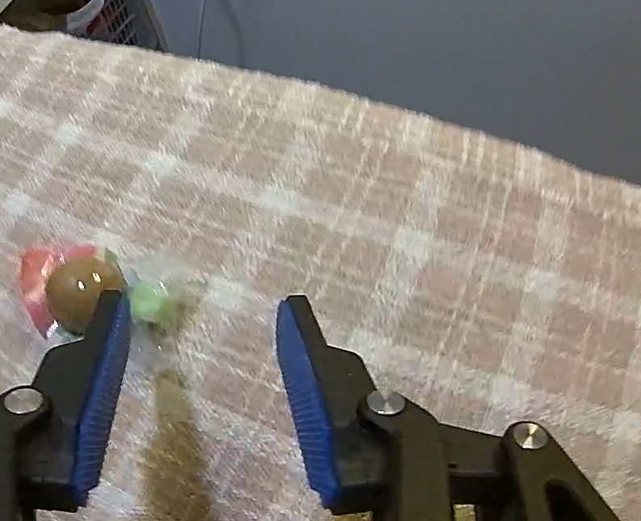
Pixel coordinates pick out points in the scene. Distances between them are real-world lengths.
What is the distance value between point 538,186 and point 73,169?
0.594 ft

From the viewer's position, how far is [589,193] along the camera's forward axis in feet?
0.556

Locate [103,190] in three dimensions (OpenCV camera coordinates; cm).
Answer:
(-8.2, -2.6, 17.5)

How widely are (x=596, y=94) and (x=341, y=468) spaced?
68.0cm

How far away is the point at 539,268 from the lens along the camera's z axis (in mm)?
160

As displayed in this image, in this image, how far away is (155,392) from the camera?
14.7cm

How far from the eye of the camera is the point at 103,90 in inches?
7.67

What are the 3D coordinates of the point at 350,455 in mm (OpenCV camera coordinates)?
(6, 32, 77)

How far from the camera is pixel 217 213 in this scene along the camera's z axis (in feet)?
0.560

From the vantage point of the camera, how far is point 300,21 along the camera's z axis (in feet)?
2.173

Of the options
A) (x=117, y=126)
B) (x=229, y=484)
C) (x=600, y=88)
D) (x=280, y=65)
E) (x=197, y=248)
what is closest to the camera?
(x=229, y=484)

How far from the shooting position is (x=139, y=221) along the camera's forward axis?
17.0 centimetres

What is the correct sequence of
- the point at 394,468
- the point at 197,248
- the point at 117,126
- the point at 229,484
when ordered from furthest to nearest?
the point at 117,126 → the point at 197,248 → the point at 229,484 → the point at 394,468

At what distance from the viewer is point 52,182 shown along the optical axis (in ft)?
0.582

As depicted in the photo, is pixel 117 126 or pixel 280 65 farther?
pixel 280 65

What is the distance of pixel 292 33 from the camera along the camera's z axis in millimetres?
690

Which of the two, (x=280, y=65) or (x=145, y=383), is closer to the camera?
(x=145, y=383)

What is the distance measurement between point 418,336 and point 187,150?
10.8 centimetres

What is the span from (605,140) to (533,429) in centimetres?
71.6

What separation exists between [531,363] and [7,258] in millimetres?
191

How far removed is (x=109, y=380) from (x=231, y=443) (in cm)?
6.1

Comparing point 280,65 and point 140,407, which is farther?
point 280,65

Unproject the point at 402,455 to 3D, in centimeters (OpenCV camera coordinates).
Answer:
(1.4, 3.1, 7.4)
